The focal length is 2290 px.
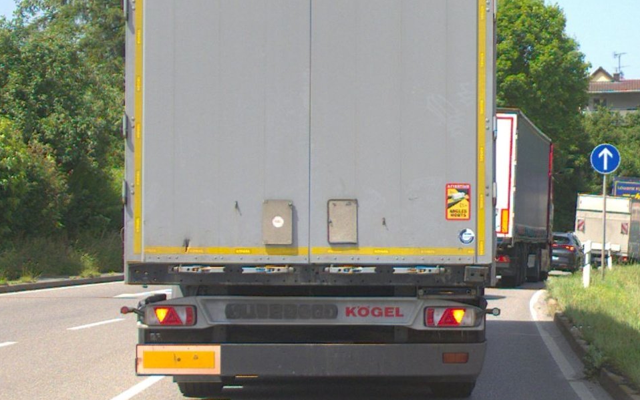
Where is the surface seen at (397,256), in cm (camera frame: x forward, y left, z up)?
(1540, -52, -38)

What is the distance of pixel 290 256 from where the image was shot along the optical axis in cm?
1547

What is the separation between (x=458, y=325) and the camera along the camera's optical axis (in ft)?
51.0

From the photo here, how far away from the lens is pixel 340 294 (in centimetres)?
1894

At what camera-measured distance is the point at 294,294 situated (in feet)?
62.4

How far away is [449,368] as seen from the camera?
50.9 ft

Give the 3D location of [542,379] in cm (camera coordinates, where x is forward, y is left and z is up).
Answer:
(2041, -199, -160)

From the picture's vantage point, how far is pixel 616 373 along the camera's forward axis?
20.3 metres

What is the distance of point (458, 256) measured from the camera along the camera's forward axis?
15397 mm

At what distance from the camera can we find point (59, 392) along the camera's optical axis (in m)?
18.7

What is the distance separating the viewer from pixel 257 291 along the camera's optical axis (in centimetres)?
1775
